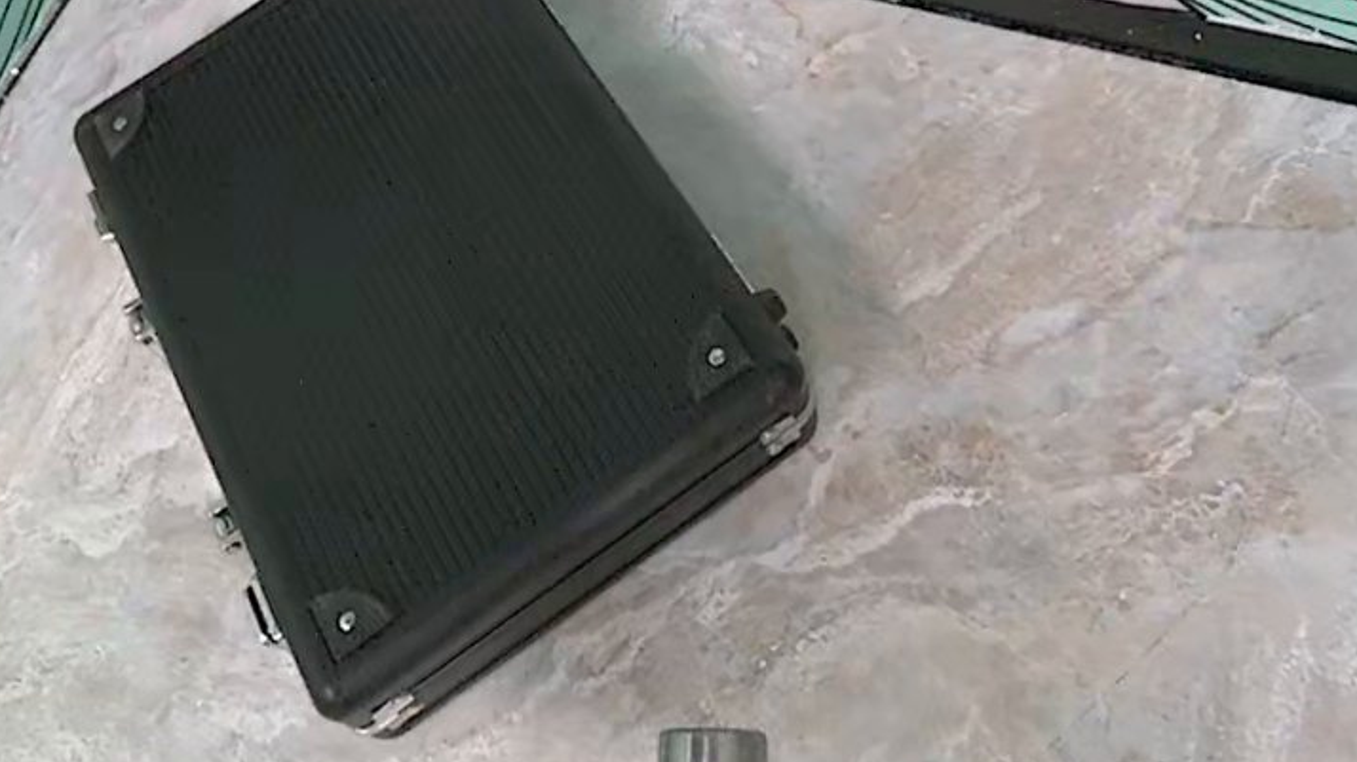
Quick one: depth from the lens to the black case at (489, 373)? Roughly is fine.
around 49 cm
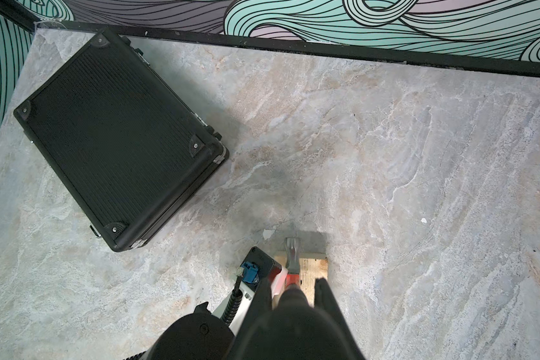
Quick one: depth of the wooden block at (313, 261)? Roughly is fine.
around 32 cm
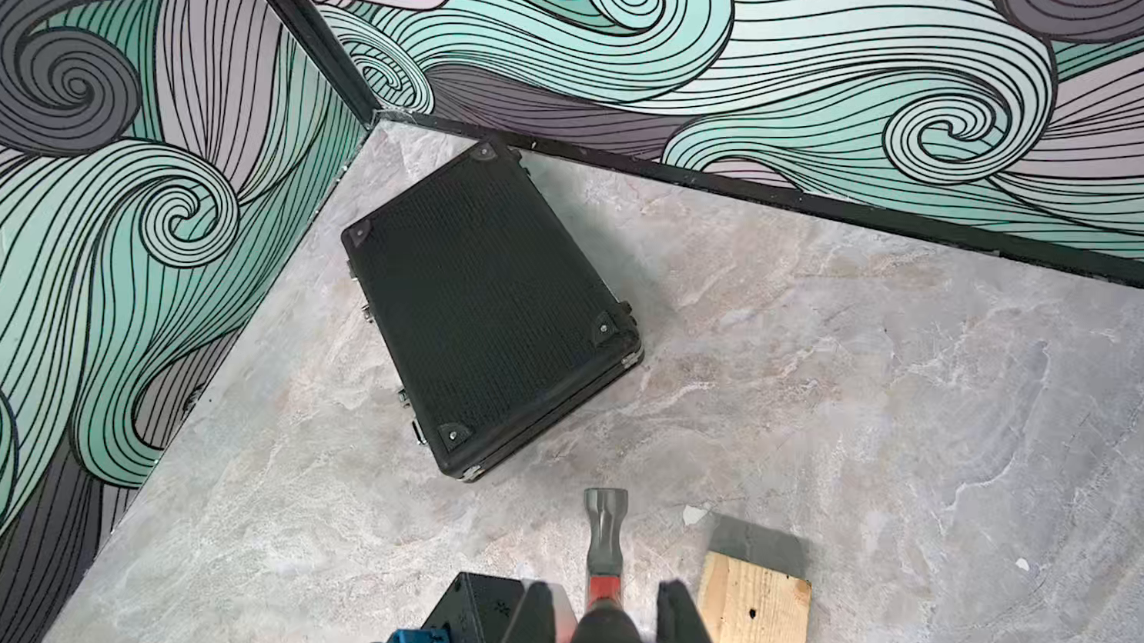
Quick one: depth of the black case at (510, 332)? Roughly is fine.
around 49 cm
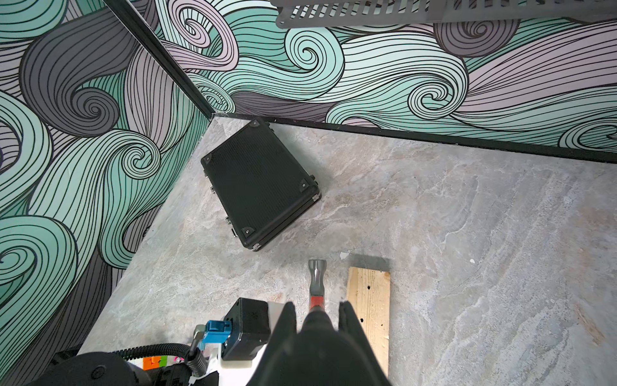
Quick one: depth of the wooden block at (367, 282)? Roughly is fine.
around 40 cm
